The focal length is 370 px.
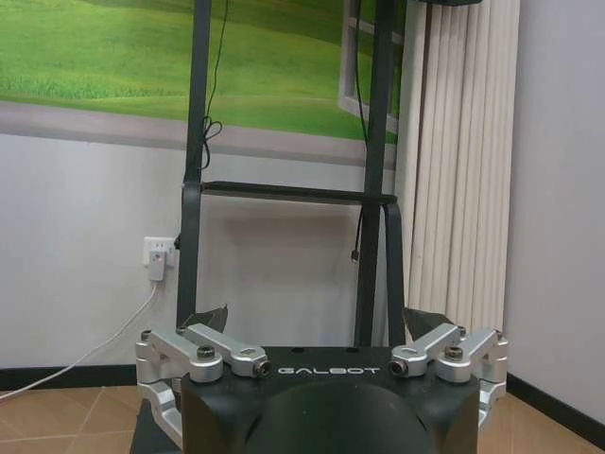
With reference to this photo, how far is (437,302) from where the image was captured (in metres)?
1.14

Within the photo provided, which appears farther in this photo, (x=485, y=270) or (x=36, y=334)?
(x=485, y=270)

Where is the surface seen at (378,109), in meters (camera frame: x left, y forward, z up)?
(-0.242, 1.097, 0.356)

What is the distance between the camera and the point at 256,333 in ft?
3.81

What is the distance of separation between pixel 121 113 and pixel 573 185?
4.189 ft

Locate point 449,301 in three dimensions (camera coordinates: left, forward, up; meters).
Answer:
(-0.476, 1.150, -0.226)

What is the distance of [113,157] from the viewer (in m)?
1.03

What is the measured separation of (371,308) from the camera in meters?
1.11

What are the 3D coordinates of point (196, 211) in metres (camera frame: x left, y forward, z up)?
(0.228, 0.835, 0.039)

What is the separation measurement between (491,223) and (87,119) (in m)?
1.24

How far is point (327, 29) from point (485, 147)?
0.62 meters

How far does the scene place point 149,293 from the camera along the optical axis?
3.527 ft

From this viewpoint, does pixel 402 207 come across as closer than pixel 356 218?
Yes

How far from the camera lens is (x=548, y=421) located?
1027 millimetres

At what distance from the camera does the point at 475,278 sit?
116.4 centimetres

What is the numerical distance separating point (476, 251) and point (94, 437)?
115.1 cm

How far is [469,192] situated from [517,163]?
8.22 inches

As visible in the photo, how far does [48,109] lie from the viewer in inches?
38.92

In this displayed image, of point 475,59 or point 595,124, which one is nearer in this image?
point 595,124

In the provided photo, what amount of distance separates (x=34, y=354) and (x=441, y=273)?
3.920 ft

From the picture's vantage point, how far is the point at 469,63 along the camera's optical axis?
3.708ft
